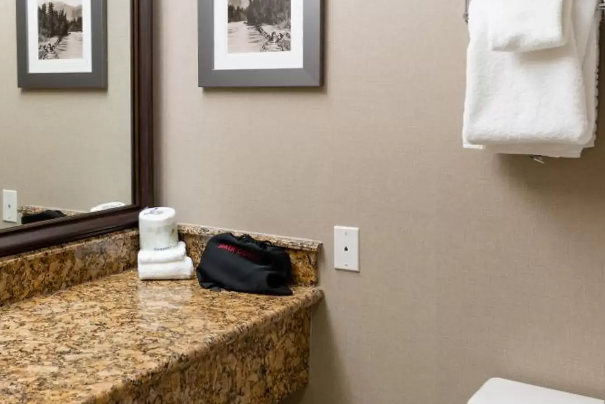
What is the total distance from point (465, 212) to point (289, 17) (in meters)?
0.67

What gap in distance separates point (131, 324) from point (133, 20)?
94 centimetres

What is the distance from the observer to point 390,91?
1.94m

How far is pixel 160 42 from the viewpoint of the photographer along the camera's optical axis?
2257 millimetres

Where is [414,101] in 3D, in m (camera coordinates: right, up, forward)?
(0.26, 0.25, 1.91)

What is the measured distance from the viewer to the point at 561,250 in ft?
5.95

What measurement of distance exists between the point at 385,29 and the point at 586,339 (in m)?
0.84

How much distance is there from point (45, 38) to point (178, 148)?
1.73ft

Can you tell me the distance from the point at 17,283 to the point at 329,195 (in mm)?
827

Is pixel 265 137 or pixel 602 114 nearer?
pixel 602 114

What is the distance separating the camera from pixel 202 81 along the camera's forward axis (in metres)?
2.17

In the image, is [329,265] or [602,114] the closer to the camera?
[602,114]

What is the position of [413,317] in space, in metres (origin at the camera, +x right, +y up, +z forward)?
(0.27, -0.28, 2.00)

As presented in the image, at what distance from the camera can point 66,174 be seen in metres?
2.05

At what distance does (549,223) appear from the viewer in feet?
5.96

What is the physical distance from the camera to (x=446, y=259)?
1933 mm

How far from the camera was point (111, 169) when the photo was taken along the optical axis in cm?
219

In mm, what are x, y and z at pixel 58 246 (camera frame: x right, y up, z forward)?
(-641, -119, 1974)

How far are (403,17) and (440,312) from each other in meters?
0.72

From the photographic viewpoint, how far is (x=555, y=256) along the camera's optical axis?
5.97 ft
